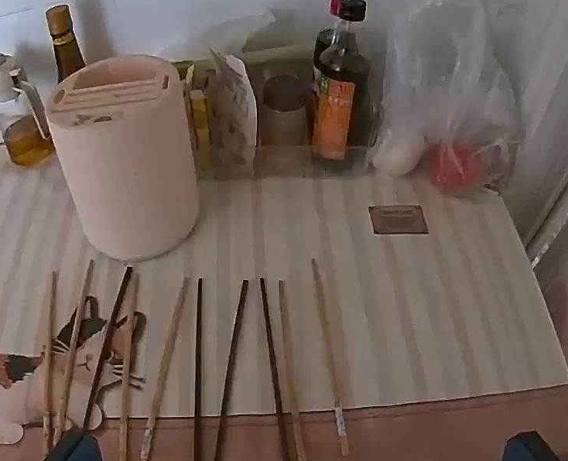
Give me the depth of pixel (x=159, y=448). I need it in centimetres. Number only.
42.1
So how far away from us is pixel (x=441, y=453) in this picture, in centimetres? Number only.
42.4
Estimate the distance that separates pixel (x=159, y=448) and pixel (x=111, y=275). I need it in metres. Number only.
0.220
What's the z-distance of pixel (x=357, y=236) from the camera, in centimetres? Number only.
60.0
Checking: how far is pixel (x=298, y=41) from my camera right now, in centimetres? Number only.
65.8
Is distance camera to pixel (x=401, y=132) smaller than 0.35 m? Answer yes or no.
No.
